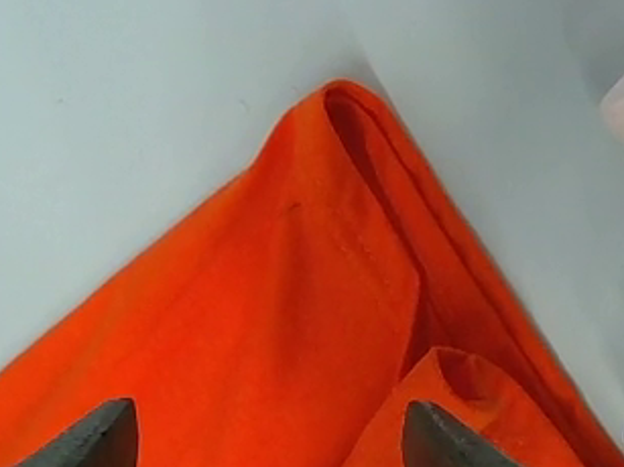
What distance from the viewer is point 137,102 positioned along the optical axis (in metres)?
0.298

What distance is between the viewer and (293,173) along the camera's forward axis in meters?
0.253

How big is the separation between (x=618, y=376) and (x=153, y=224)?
17.0 centimetres

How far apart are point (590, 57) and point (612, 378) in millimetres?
88

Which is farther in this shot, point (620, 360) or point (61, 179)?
point (61, 179)

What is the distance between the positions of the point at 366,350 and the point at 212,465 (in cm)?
8.2

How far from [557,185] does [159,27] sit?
0.150 meters

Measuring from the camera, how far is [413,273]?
24.4cm

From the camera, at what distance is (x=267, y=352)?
274 mm

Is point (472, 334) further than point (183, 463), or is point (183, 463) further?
point (183, 463)

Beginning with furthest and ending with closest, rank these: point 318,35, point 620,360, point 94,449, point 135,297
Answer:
point 135,297, point 318,35, point 620,360, point 94,449

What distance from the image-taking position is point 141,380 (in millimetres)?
302

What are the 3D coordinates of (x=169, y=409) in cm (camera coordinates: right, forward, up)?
(-5.5, 29.7, -6.7)

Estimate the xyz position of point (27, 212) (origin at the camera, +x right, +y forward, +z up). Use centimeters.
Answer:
(-12.0, 33.2, 0.9)

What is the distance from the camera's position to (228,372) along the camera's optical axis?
283 millimetres

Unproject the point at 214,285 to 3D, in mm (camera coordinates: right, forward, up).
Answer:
(-35, 281, -19)

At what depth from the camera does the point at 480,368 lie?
0.219 meters

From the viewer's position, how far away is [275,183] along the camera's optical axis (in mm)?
262

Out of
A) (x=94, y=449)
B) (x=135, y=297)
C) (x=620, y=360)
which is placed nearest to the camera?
(x=94, y=449)

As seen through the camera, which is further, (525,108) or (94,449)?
(525,108)

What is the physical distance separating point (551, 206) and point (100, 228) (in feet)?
0.565

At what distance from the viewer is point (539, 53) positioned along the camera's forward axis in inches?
8.99
